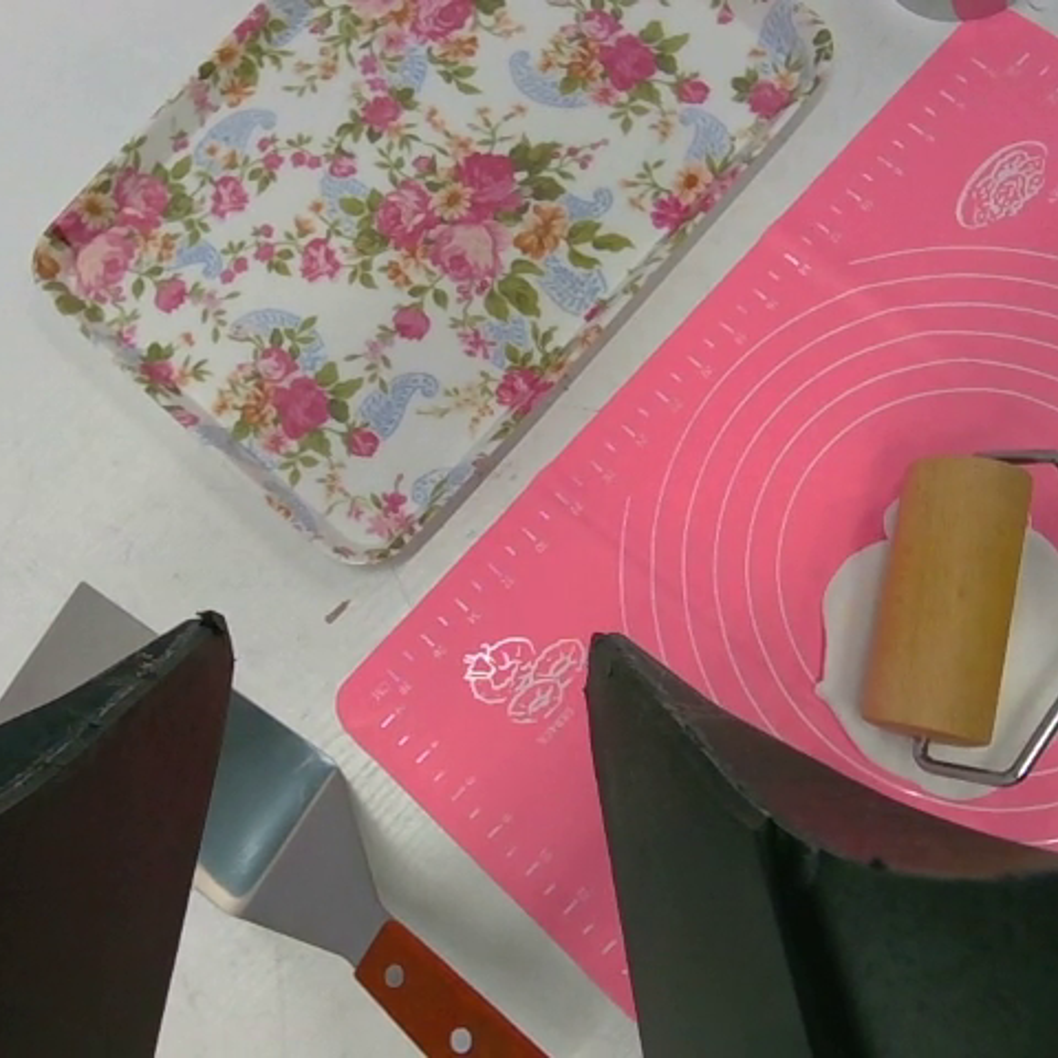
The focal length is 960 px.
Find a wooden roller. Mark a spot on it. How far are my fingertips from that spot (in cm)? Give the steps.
Where the fingertips would meet: at (402, 649), depth: about 14.9 cm
Wooden roller: at (957, 545), depth: about 31.5 cm
Ahead = object depth - fingertip depth = 31.5 - 14.9 = 16.6 cm
Right of the fingertips: about 17.9 cm
Down from the fingertips: about -1.5 cm
Total distance = sqrt(ahead^2 + right^2 + down^2) = sqrt(16.6^2 + 17.9^2 + (-1.5)^2) = 24.5 cm
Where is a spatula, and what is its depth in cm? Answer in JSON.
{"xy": [281, 869], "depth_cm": 36.4}
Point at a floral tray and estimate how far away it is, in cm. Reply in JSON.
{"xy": [380, 225], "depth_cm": 40.2}
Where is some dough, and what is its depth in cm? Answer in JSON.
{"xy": [1054, 627], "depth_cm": 34.3}
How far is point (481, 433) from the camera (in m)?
0.38
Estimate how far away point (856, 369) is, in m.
0.37
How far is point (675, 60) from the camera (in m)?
0.40
